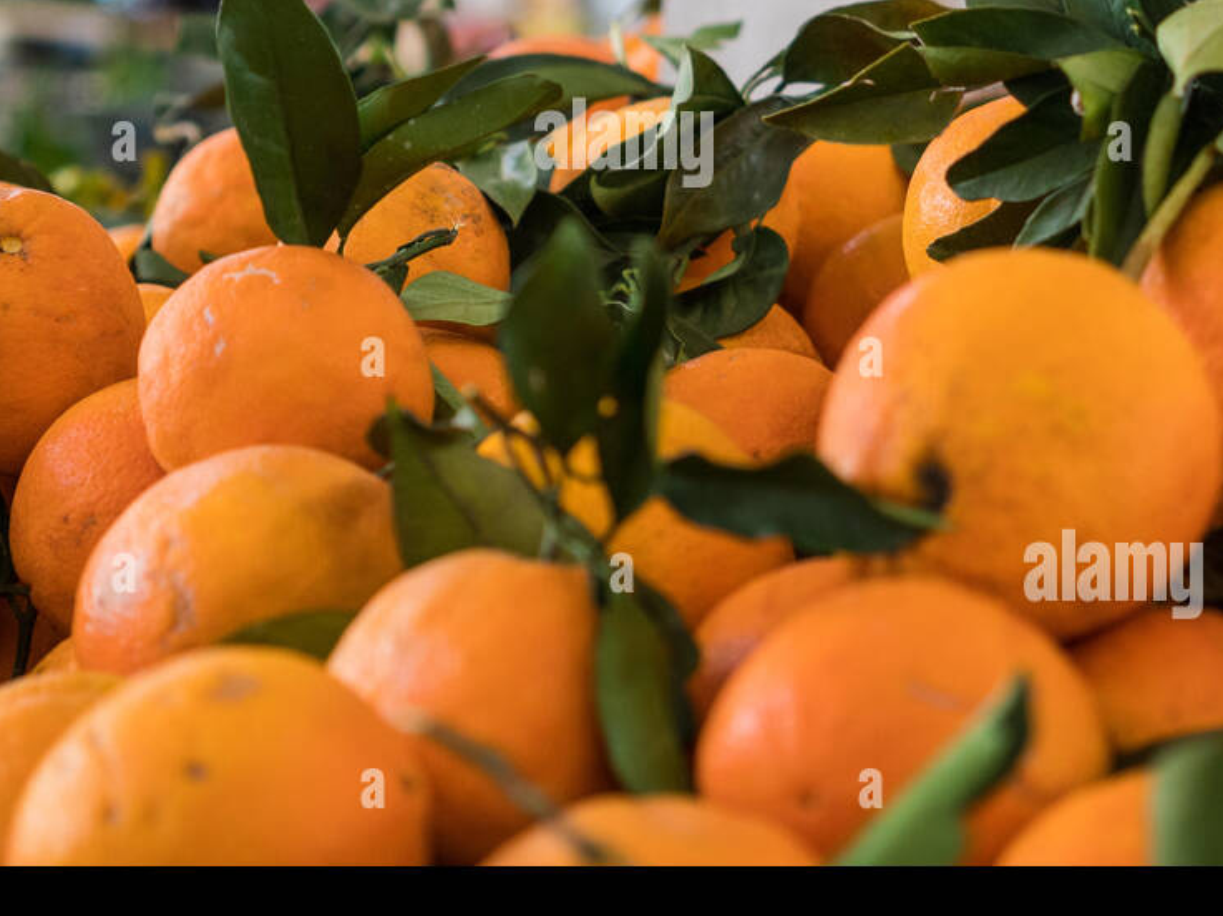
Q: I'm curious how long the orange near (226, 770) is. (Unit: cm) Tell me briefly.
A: Along its longest axis, the orange near (226, 770) measures 7.3 cm.
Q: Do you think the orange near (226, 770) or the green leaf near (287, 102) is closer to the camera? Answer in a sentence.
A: In the depth comparison of the orange near (226, 770) and the green leaf near (287, 102), the closer one is the orange.
